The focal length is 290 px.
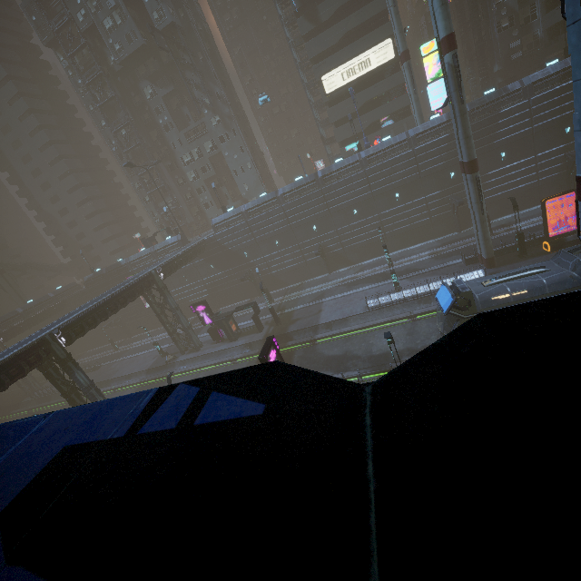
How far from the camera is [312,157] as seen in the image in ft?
245

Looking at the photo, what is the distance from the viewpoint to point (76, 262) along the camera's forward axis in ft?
234

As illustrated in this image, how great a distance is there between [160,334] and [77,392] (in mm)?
26411

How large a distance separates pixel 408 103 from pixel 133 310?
5831cm

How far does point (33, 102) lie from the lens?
2279 inches

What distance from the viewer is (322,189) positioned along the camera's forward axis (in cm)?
3931

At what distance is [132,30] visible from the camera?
149ft

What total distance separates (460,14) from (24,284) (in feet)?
341

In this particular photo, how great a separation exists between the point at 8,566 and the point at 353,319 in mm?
30275

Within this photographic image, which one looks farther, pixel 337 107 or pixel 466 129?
pixel 337 107

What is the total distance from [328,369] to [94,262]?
226 feet

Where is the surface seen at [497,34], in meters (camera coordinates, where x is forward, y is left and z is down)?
(37.56, -26.82, -33.16)

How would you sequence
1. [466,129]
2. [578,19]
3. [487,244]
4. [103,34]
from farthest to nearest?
[103,34] → [487,244] → [466,129] → [578,19]

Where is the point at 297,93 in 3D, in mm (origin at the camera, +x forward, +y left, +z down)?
(67312, -1578, -45751)

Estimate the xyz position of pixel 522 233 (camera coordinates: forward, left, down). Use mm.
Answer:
(25938, -20709, -5066)

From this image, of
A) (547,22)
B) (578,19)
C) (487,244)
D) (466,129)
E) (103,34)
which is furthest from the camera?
(103,34)

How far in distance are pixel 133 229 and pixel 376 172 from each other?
62.6 meters

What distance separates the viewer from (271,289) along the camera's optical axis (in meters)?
47.8

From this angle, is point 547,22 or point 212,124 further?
point 212,124

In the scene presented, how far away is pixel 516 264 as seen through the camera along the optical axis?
26.3 meters

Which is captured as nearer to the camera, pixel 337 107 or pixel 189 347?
pixel 189 347

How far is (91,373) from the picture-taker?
48469 mm

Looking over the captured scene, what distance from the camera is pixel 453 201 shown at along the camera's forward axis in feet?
116
